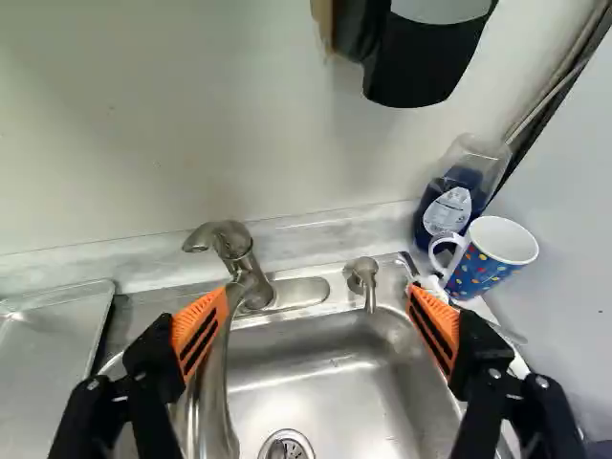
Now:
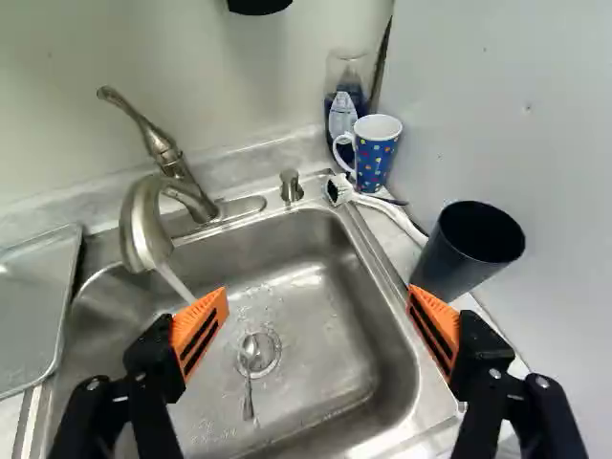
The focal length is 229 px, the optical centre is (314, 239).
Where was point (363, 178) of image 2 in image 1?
[461, 287]
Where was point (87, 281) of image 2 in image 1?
[109, 362]
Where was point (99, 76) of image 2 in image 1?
[169, 139]
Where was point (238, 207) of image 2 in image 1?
[296, 291]
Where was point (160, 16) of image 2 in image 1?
[260, 80]
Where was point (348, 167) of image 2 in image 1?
[440, 267]
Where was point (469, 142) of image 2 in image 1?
out of view
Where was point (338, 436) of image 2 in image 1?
out of view
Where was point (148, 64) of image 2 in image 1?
[232, 132]
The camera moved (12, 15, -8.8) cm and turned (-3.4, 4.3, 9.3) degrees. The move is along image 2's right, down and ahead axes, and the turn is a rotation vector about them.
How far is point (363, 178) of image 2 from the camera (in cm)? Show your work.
In image 1: (461, 287)
Lens distortion: small
Corrected for the turn = (461, 287) rotated by (3.4, -4.3, -9.3) degrees = (441, 250)
Disparity in x = 441 − 363 = 78 px
Pixels from centre = 441 − 314 = 127 px
Depth = (focal length × move right − pixels from centre × move ahead) ÷ disparity = (229 × 12 − 127 × (-8.8)) ÷ 78 = (2748 − (-1117.6)) ÷ 78 = 3865.6 ÷ 78 = 49.6 cm
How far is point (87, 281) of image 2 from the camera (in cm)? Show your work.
In image 1: (109, 362)
Lens distortion: small
Corrected for the turn = (109, 362) rotated by (3.4, -4.3, -9.3) degrees = (107, 386)
Disparity in y = 386 − 281 = 105 px
Pixels from centre = 386 − 239 = 147 px
Depth = (focal length × move down − pixels from centre × move ahead) ÷ disparity = (229 × 15 − 147 × (-8.8)) ÷ 105 = (3435 − (-1293.6)) ÷ 105 = 4728.6 ÷ 105 = 45.0 cm
